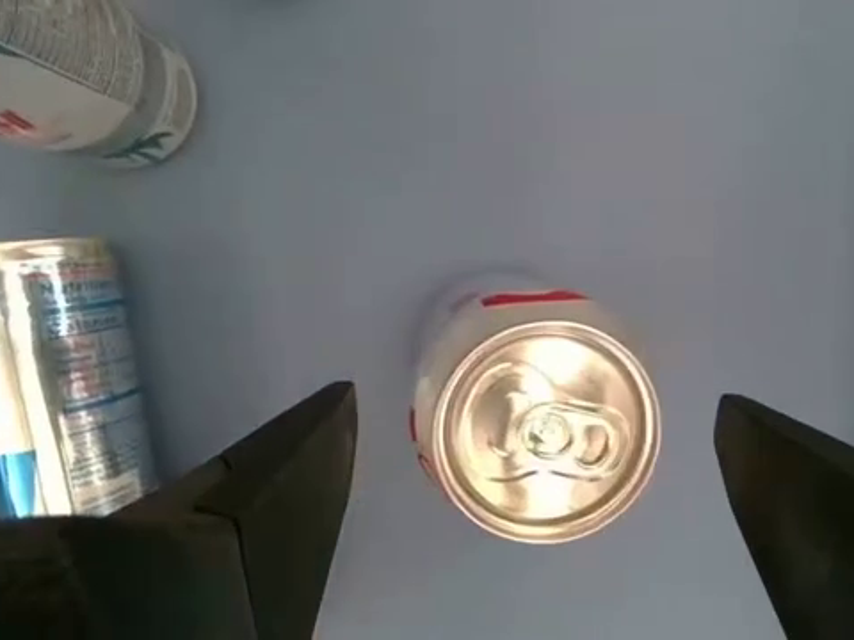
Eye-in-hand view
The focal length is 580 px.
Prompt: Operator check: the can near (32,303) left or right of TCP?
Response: left

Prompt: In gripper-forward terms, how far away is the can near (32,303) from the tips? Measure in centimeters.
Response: 8.0

